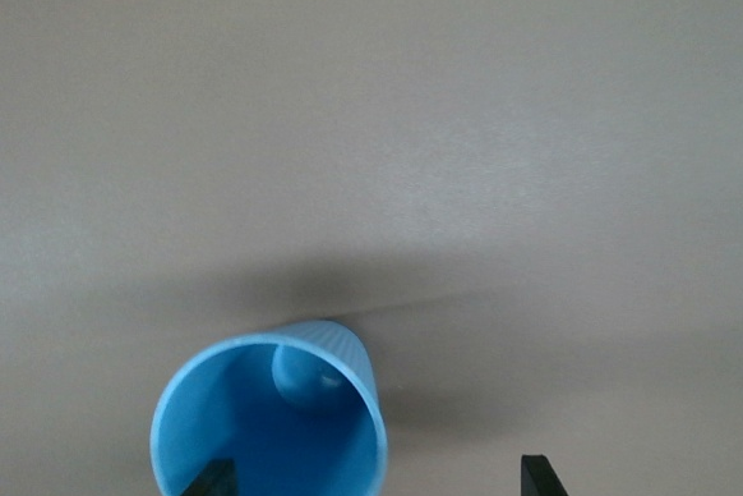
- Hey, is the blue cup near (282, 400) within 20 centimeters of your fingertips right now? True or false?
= true
